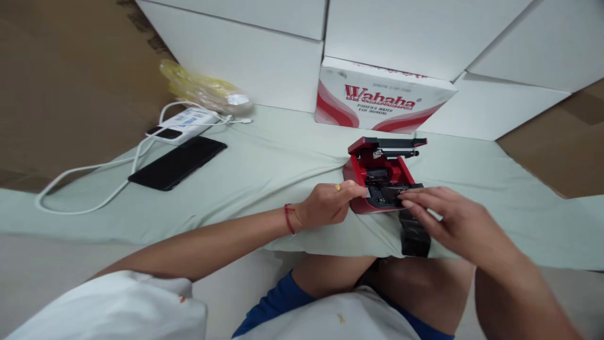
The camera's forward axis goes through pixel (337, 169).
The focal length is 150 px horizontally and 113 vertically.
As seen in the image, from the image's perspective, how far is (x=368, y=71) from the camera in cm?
34.2

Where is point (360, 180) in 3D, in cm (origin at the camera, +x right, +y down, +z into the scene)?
(4.3, 2.6, 27.6)

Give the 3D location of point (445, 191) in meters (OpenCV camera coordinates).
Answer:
(0.153, 0.039, 0.209)

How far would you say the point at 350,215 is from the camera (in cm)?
31.2

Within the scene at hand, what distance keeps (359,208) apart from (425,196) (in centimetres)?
14.8

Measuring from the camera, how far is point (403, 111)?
42.1 cm

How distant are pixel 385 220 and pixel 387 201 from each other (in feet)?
0.347

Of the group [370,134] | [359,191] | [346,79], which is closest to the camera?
[359,191]

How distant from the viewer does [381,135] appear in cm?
47.9

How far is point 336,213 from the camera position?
0.744 ft

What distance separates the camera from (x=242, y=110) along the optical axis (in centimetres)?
41.7

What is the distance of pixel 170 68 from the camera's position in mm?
327

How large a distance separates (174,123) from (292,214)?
1.284 feet

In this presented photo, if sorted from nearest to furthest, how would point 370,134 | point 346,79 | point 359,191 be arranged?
1. point 359,191
2. point 346,79
3. point 370,134

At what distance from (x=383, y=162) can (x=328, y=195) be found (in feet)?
0.634

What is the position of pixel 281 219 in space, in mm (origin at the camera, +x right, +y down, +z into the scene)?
(-88, 104, 237)

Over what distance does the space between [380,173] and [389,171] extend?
0.070 ft

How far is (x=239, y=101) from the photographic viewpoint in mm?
367

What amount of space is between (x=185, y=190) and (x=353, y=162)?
0.337m

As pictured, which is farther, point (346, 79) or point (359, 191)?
point (346, 79)

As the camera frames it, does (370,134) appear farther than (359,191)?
Yes

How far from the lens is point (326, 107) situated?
0.416m

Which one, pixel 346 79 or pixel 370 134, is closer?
pixel 346 79
